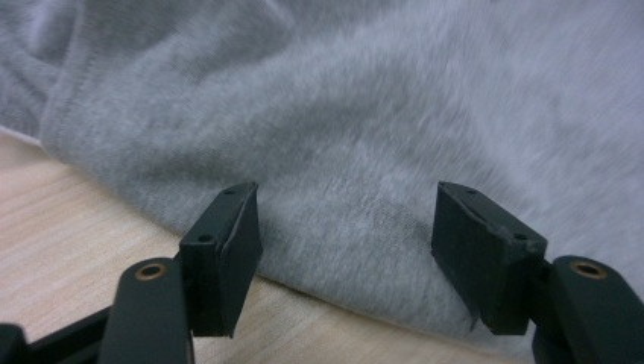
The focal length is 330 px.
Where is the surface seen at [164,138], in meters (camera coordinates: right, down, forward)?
(-0.048, -0.013, 0.100)

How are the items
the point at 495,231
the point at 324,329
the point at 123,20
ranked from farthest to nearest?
the point at 123,20 → the point at 324,329 → the point at 495,231

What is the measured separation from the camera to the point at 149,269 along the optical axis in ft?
0.221

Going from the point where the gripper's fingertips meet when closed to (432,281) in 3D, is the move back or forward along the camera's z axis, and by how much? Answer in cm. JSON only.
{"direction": "back", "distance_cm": 2.4}

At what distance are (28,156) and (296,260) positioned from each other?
0.340 ft

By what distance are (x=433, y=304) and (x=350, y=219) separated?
31mm

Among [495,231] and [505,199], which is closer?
[495,231]

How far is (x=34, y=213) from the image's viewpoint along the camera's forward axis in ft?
0.365

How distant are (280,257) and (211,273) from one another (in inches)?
1.06

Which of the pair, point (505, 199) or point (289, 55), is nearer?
point (505, 199)

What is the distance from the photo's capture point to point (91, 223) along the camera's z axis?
111 mm

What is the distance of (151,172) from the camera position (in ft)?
0.320

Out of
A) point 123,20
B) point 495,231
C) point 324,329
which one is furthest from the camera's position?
point 123,20

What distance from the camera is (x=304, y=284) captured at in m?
0.091

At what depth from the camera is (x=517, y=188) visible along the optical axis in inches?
4.26

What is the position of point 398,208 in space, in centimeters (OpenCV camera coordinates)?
(2.3, 0.8, 9.9)

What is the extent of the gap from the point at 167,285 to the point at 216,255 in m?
0.010

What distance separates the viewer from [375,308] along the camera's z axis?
0.281 feet

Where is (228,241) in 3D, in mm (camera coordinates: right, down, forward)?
(-20, 13, 71)

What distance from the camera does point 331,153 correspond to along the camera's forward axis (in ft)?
0.356

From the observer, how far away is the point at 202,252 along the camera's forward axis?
0.066 metres

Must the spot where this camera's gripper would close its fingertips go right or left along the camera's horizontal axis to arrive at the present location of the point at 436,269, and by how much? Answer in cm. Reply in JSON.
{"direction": "right", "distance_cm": 2.2}

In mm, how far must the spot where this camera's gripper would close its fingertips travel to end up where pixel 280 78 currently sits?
53

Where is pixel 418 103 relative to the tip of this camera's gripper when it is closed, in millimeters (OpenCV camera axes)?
(25, -36, 4)

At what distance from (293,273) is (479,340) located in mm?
51

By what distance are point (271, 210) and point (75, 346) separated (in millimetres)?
54

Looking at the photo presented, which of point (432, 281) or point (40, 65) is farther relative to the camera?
point (40, 65)
